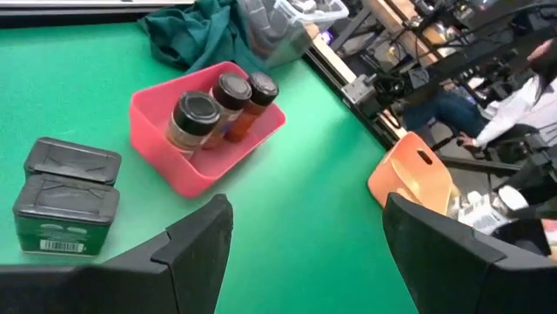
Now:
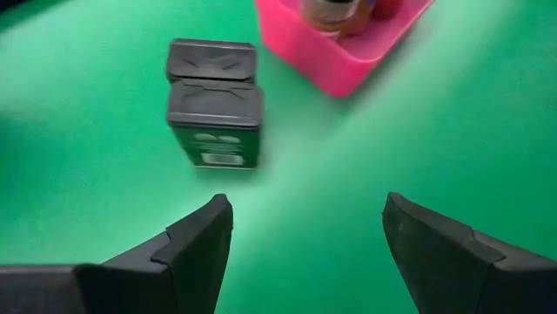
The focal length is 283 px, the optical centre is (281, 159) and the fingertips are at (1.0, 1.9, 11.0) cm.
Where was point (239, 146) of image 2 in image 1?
[84, 236]
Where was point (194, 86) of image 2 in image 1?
[53, 182]
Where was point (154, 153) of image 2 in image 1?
out of view
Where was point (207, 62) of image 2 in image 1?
[72, 162]
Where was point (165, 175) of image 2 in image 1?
out of view
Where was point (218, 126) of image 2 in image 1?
[68, 220]
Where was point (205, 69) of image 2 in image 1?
[69, 168]
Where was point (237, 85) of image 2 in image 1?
[96, 186]
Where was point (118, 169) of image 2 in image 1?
out of view
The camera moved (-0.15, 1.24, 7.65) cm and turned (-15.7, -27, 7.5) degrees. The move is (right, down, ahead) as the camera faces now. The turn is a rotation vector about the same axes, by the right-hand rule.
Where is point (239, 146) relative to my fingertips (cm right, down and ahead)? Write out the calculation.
Match in image 1: (84, 236)
Lens distortion: small
Corrected for the turn = (84, 236) rotated by (15.7, 27, -7.5) degrees = (250, 162)
Parallax in y = 162 - 146 = 16 px
Pixels from centre = 162 - 159 = 3 px
Depth = (focal length * move down - pixels from centre * move ahead) / parallax = (283 * 1.24 - 3 * 7.65) / 16 = (350.92 - 22.95) / 16 = 327.97 / 16 = 20.5 cm
Right of the camera = (x - centre x) * depth / focal length = (239 - 281) * 20.5 / 283 = -3.0 cm
Down from the camera = (y - centre y) * depth / focal length = (146 - 159) * 20.5 / 283 = -0.9 cm
From the fingertips = (right, down, depth) - fingertips = (-3.0, -0.9, 20.5) - (1.0, 1.9, 11.0) = (-4.0, -2.8, 9.5) cm
Between the fingers? no
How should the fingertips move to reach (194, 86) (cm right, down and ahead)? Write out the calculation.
Match in image 1: (53, 182)
Lens distortion: small
Corrected for the turn = (53, 182) rotated by (15.7, 27, -7.5) degrees = (220, 122)
Parallax in y = 122 - 86 = 36 px
Pixels from centre = 122 - 159 = -37 px
Depth = (focal length * move down - pixels from centre * move ahead) / parallax = (283 * 1.24 - (-37) * 7.65) / 36 = (350.92 - (-283.05)) / 36 = 633.97 / 36 = 17.6 cm
Right of the camera = (x - centre x) * depth / focal length = (194 - 281) * 17.6 / 283 = -5.4 cm
Down from the camera = (y - centre y) * depth / focal length = (86 - 159) * 17.6 / 283 = -4.5 cm
From the fingertips = (right, down, depth) - fingertips = (-5.4, -4.5, 17.6) - (1.0, 1.9, 11.0) = (-6.4, -6.4, 6.6) cm
Between the fingers? no
